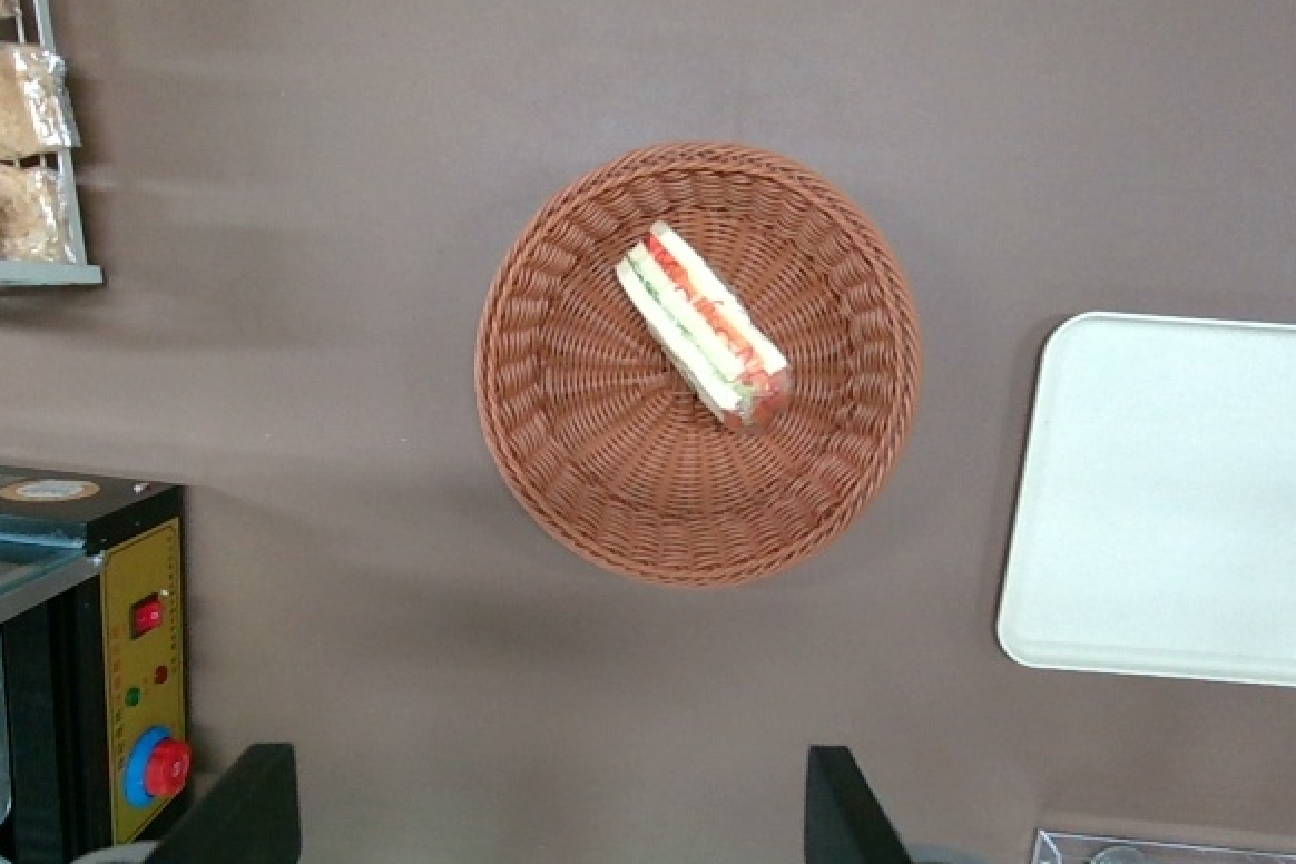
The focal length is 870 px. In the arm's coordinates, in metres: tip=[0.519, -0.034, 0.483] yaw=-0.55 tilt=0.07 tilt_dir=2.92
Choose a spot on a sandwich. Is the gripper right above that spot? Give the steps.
Sandwich: pixel (702, 328)
Spot straight below the gripper: (642, 432)
Gap right in the picture ≈ 0.040 m
Gap up in the picture ≈ 0.075 m
Picture right, in the arm's axes = (cos(yaw), sin(yaw)) = (cos(-0.55), sin(-0.55)) = (0.853, -0.523)
Picture up, in the arm's axes = (-sin(yaw), cos(yaw)) = (0.523, 0.853)
Move = gap right × picture right + gap up × picture up = 0.040 × (0.853, -0.523) + 0.075 × (0.523, 0.853) = (0.073, 0.043) m
Target = tip + move = (0.519, -0.034) + (0.073, 0.043) = (0.592, 0.009) m
Length of the move = √(0.073² + 0.043²) = 0.085 m
Lined up (within 0.02 m)? 0.085 ≥ 0.02, so no
